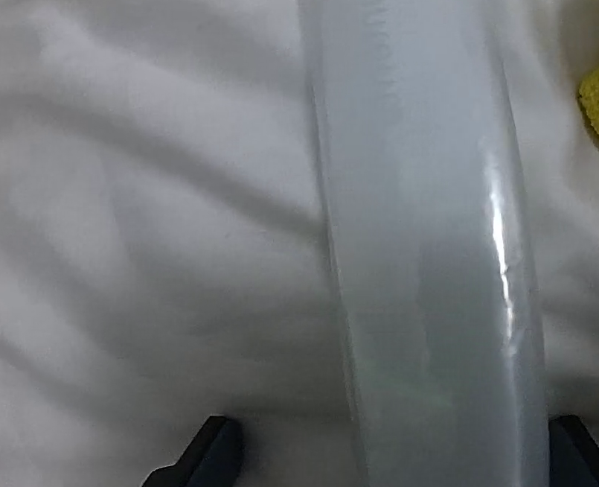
Can you see whether pixel <417, 432> or the white bed at pixel <36, 188> is farther from the camera?
white bed at pixel <36, 188>

Looking at this photo, what's the depth of pixel <94, 171>, in mm? A rough figure will do. Number only.
134

What's the distance from my viewpoint to pixel <330, 453>, in mm? A rough figure will do. Number only.
117

